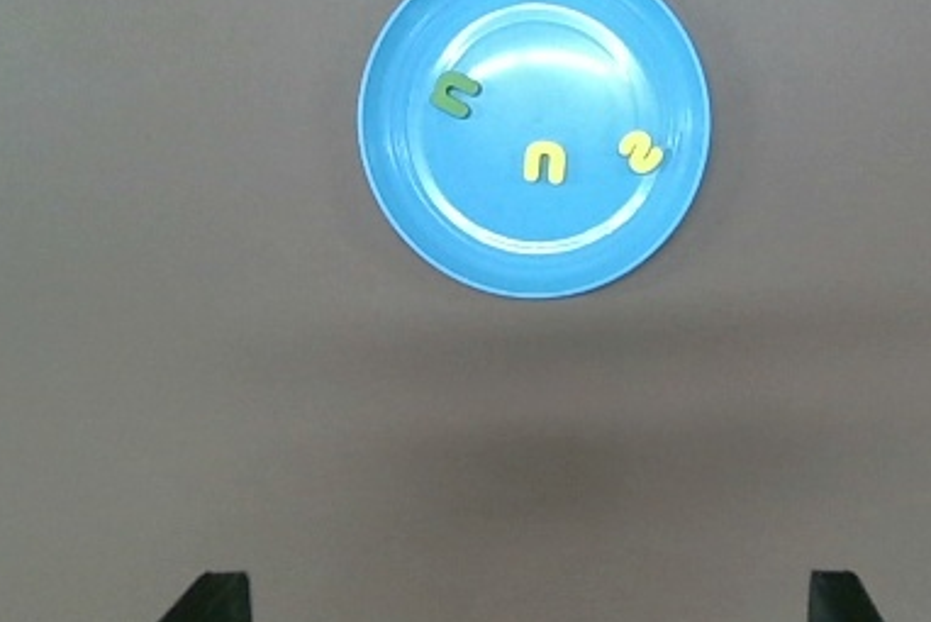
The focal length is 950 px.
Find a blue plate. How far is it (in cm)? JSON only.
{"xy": [439, 213], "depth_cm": 55.0}
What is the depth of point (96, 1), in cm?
54.9
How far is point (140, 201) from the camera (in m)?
0.562
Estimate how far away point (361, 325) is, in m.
0.569
